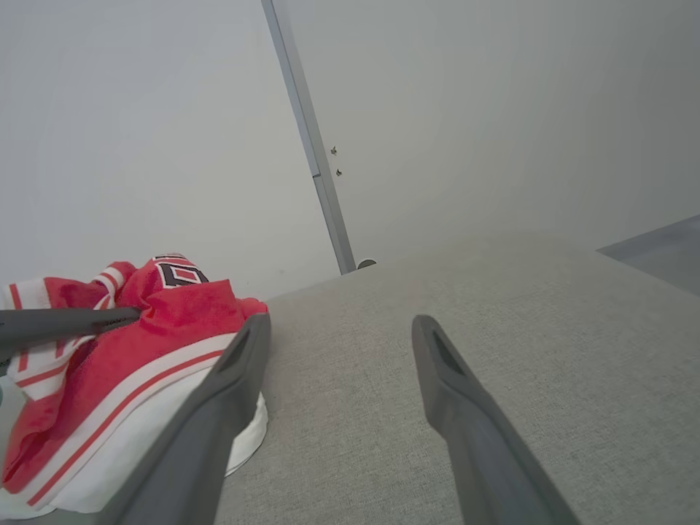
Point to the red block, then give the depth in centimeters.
I can't find the red block in this picture.

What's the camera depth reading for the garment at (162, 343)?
Relative to the camera, the garment at (162, 343) sits at a depth of 23.4cm.

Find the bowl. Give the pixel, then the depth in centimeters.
I can't answer that: there isn't a bowl in the photo.

